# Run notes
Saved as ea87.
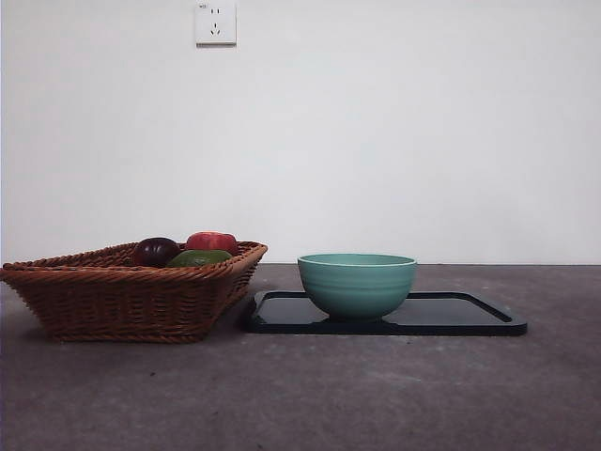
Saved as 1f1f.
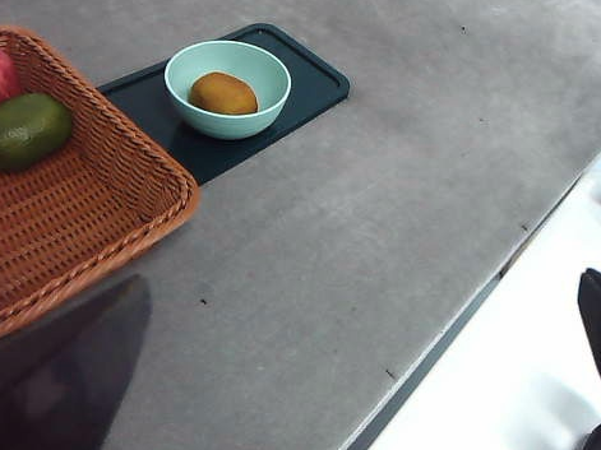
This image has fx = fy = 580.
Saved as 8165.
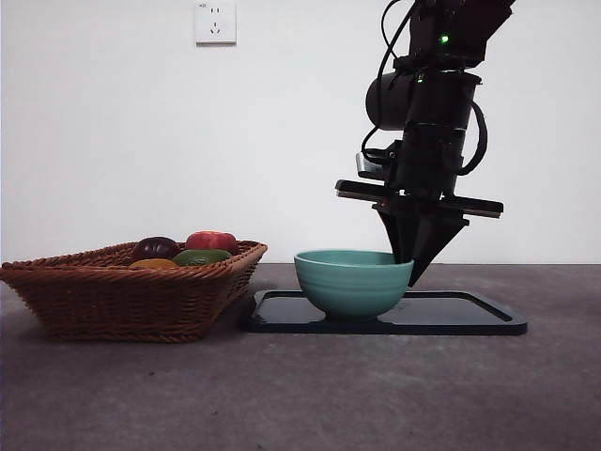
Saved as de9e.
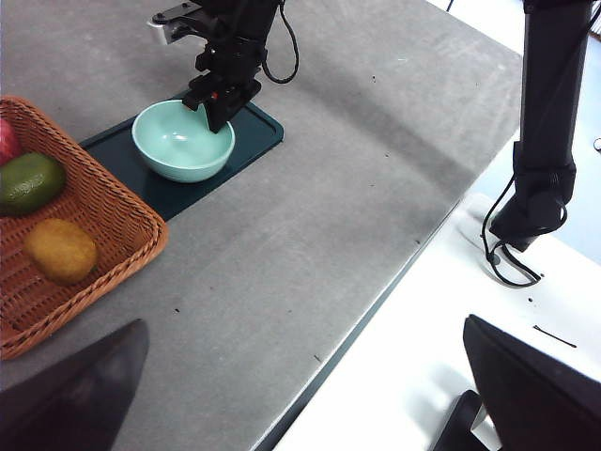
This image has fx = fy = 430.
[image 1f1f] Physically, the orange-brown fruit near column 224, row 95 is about 68 mm in length.
